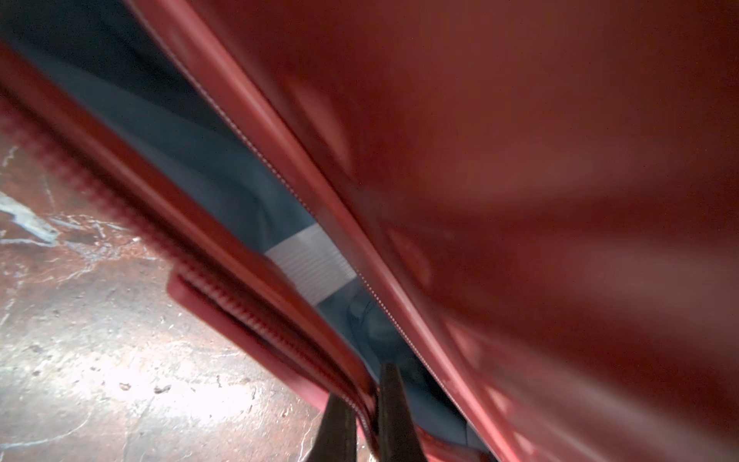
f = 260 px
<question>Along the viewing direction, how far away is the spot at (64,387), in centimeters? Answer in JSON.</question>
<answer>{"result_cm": 12.5}</answer>
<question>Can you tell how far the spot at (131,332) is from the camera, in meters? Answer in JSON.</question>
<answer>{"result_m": 0.137}</answer>
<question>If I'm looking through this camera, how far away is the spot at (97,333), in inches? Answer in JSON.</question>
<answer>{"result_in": 5.1}</answer>
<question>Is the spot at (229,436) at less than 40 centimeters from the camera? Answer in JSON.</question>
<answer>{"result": true}</answer>
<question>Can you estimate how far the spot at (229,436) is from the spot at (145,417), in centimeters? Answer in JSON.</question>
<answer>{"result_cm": 5.3}</answer>
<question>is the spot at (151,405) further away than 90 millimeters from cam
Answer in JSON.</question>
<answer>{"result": true}</answer>
